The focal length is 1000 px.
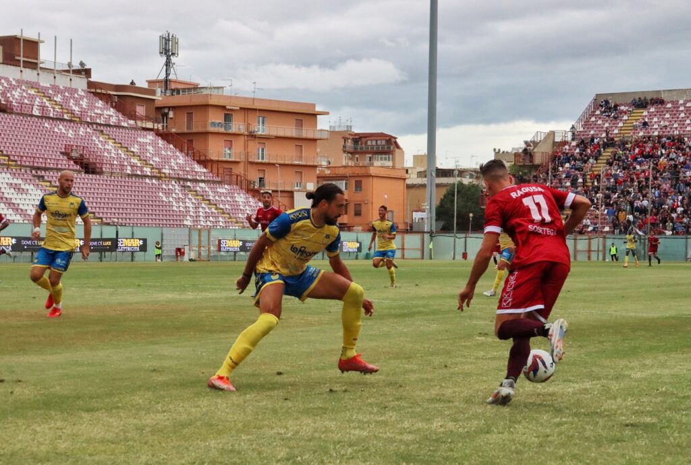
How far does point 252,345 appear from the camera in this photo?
8672mm

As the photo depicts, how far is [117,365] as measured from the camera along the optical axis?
1004 centimetres

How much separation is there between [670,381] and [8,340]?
7839 mm

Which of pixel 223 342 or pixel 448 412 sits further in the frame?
pixel 223 342

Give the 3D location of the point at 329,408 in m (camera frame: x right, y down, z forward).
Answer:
(-0.12, 1.33, 7.51)

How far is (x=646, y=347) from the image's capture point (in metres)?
12.0

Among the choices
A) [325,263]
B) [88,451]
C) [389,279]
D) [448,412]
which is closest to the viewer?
[88,451]

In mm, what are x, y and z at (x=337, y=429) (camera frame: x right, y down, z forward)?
(-52, 1316, 6652)

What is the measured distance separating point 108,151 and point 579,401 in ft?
207

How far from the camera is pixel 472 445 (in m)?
6.14

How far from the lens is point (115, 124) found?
72.8 meters

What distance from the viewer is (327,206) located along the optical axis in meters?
9.08

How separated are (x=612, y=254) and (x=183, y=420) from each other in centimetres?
5450

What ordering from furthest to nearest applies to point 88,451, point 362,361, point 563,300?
point 563,300
point 362,361
point 88,451

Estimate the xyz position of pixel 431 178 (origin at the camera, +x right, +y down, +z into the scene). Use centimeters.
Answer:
(562, -350, 6512)

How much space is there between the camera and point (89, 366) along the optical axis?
9953 millimetres

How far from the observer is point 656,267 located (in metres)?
46.4

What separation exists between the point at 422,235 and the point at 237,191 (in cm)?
1477

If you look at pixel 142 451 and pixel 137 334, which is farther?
pixel 137 334

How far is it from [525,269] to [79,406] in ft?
11.8

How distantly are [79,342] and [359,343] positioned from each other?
11.3 feet

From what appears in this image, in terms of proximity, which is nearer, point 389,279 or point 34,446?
point 34,446

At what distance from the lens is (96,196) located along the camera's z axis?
201 ft
